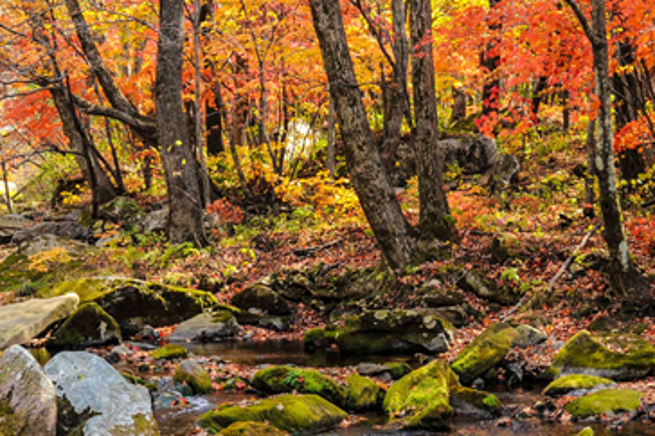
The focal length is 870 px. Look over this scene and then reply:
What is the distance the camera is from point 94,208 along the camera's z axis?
22844mm

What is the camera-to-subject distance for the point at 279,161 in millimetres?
22038

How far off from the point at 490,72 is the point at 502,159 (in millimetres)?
3252

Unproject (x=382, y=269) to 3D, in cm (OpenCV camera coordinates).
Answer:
(90, 83, 1398)

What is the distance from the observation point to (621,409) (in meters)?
8.44

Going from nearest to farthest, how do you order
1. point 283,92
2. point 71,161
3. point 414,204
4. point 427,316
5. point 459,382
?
point 459,382, point 427,316, point 414,204, point 283,92, point 71,161

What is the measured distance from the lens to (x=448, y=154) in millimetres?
20854

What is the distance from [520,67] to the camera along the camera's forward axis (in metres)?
12.6

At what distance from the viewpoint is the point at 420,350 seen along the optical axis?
39.0ft

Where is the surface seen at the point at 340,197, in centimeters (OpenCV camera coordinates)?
(30, -44, 1850)

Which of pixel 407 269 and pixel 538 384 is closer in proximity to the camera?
pixel 538 384

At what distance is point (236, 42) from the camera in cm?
1890

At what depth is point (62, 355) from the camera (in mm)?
7661

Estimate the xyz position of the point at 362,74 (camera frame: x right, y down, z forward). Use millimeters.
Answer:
(884, -3523, 21447)

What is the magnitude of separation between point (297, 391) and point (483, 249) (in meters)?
5.83

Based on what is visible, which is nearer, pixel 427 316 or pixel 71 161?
pixel 427 316

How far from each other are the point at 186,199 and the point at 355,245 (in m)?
4.01

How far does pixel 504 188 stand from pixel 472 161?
5.26 ft

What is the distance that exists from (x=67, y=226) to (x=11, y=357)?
16.1 metres

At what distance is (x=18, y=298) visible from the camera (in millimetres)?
15839

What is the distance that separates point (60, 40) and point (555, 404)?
506 inches

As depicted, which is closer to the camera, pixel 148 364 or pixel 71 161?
pixel 148 364

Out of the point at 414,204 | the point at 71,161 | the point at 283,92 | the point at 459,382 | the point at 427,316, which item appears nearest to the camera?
the point at 459,382
